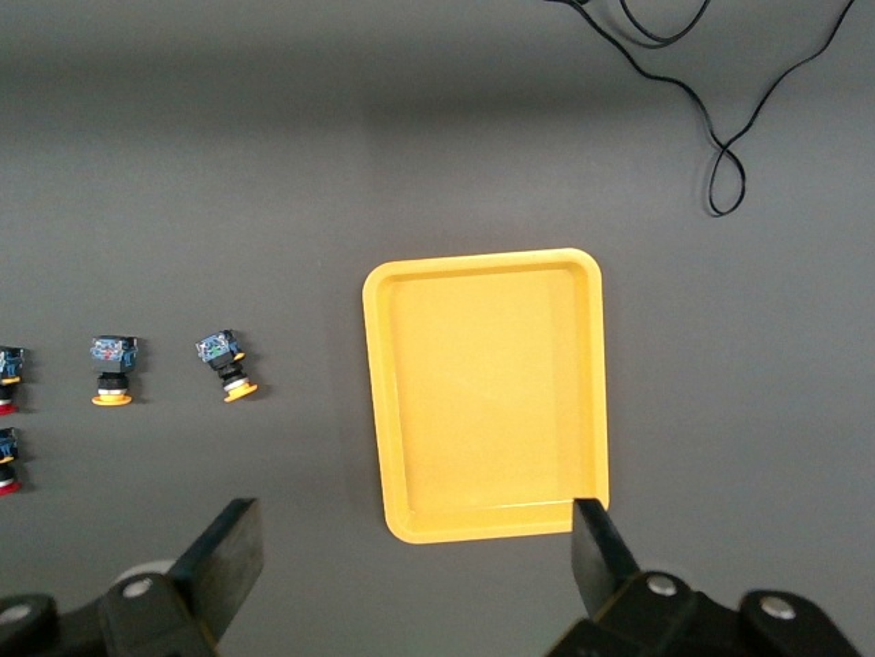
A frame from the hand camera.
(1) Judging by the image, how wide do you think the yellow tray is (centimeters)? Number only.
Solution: 26.8
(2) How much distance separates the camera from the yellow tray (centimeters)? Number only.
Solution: 63.2
